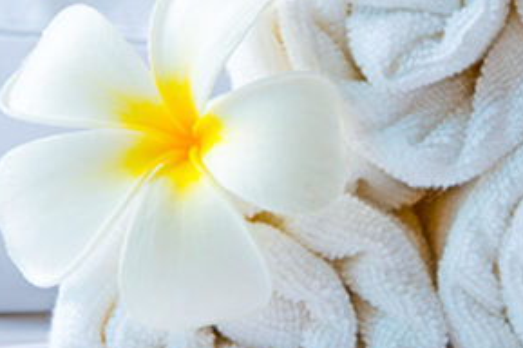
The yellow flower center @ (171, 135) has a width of 2.3 cm.
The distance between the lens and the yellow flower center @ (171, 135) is 49.7 cm.
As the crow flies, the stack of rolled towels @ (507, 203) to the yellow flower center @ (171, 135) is 7.9 cm.
